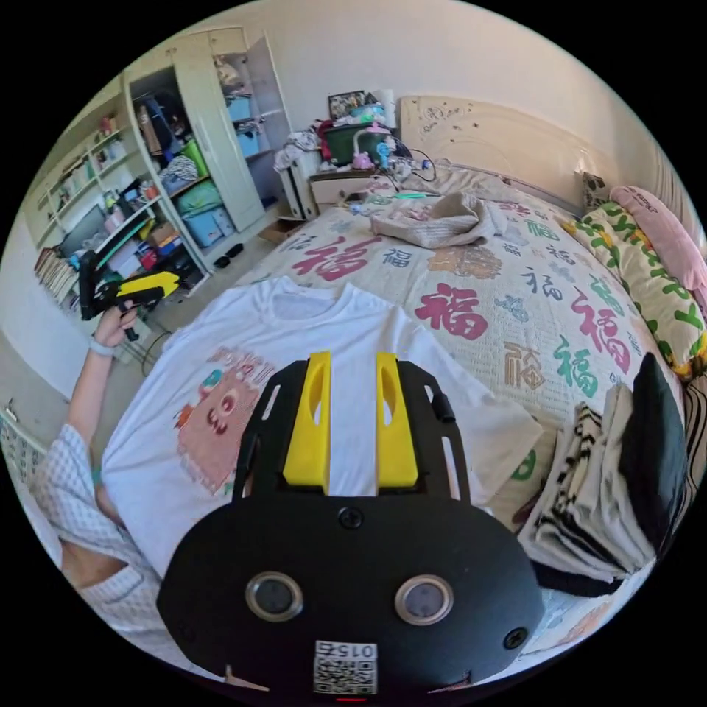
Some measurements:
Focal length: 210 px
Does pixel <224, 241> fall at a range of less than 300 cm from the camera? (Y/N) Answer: Y.
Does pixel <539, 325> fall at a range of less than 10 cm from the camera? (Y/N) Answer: N.
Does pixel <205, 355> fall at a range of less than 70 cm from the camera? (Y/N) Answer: Y.
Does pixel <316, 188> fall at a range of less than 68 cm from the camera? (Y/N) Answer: N.
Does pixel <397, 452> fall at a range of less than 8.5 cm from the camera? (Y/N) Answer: Y.
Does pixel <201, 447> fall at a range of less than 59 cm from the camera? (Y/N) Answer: Y.
